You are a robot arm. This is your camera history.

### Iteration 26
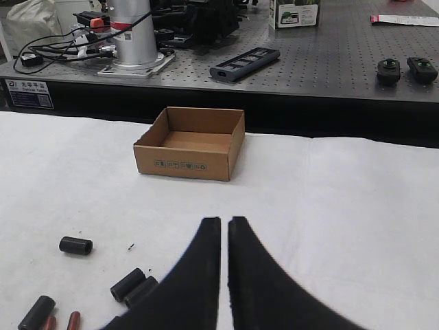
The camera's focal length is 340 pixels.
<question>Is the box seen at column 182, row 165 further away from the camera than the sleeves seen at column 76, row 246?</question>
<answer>yes</answer>

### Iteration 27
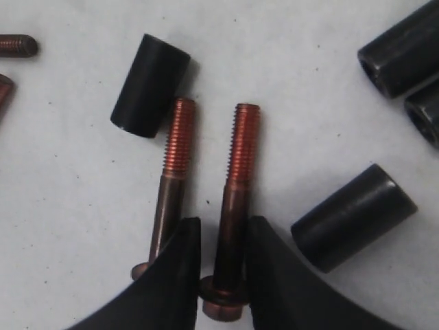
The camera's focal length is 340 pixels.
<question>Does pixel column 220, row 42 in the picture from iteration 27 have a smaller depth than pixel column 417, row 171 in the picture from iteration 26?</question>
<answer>yes</answer>
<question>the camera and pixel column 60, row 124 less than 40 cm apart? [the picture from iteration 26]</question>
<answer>no</answer>

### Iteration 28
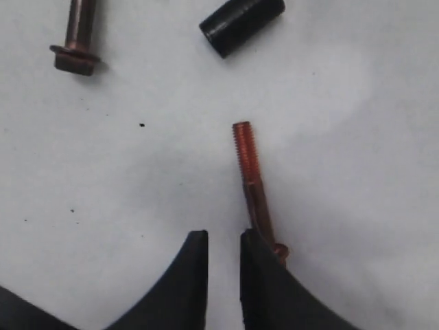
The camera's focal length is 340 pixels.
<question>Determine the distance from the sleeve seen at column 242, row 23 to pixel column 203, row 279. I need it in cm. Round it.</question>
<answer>10 cm</answer>
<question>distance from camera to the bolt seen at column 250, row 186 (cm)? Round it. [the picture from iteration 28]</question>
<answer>16 cm</answer>
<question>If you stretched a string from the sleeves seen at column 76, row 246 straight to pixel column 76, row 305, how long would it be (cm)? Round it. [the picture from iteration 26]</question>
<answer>7 cm</answer>

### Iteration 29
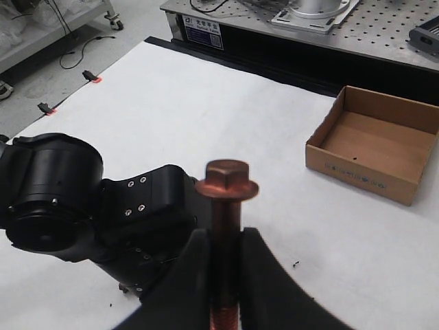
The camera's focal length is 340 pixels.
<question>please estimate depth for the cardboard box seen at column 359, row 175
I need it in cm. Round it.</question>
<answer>47 cm</answer>
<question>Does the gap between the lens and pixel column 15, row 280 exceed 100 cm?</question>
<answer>no</answer>

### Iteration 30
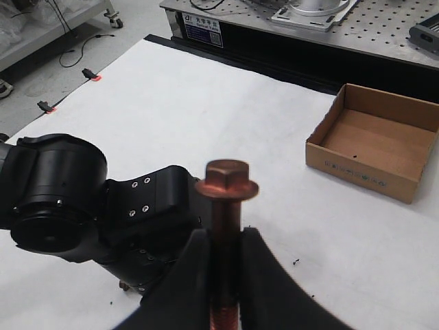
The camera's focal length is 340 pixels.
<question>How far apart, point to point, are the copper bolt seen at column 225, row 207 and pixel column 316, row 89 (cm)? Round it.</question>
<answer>58 cm</answer>
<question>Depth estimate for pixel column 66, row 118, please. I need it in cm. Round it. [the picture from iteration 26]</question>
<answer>72 cm</answer>
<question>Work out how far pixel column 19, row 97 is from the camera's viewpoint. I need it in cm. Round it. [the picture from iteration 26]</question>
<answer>83 cm</answer>

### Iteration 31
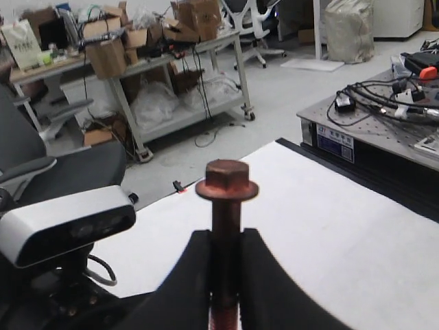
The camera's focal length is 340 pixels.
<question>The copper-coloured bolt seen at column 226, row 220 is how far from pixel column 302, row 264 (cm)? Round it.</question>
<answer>51 cm</answer>
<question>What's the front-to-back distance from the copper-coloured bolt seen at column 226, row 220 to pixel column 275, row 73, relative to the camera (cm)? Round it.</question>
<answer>317 cm</answer>
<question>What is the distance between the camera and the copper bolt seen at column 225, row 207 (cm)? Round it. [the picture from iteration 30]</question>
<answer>10 cm</answer>
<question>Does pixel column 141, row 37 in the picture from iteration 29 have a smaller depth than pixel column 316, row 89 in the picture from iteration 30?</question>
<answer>no</answer>
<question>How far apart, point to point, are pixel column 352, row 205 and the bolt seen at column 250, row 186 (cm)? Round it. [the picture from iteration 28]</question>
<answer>6 cm</answer>
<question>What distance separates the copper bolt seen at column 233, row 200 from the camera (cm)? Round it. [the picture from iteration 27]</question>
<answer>11 cm</answer>
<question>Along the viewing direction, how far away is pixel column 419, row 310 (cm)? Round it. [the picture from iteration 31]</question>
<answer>45 cm</answer>
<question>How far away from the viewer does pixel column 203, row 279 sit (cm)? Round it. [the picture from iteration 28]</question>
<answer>10 cm</answer>
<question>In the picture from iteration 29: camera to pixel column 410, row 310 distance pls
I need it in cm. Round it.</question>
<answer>37 cm</answer>
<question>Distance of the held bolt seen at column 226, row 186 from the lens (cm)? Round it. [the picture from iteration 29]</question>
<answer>9 cm</answer>
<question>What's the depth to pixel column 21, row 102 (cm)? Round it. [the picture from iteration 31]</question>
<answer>213 cm</answer>
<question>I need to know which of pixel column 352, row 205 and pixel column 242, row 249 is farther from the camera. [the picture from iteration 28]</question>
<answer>pixel column 352, row 205</answer>
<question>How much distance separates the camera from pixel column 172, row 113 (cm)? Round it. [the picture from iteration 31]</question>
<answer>253 cm</answer>
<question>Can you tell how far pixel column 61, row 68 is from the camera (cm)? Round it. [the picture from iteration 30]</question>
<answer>213 cm</answer>
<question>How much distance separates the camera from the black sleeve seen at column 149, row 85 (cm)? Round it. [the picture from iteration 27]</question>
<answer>11 cm</answer>
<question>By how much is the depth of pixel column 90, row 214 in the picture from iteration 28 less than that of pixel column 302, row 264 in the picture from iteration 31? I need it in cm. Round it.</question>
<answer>38 cm</answer>
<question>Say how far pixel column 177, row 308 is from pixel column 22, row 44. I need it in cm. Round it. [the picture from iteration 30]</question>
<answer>244 cm</answer>
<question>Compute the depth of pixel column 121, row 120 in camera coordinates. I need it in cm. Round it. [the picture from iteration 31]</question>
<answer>240 cm</answer>
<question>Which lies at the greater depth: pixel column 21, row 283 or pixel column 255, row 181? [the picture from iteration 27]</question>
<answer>pixel column 21, row 283</answer>
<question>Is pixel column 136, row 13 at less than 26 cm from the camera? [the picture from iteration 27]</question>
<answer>yes</answer>
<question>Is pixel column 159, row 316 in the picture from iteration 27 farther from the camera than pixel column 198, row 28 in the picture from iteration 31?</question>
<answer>no</answer>
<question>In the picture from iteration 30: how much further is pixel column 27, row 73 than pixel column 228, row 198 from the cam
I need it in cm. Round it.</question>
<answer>208 cm</answer>
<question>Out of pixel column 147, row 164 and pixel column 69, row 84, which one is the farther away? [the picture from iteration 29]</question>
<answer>pixel column 69, row 84</answer>
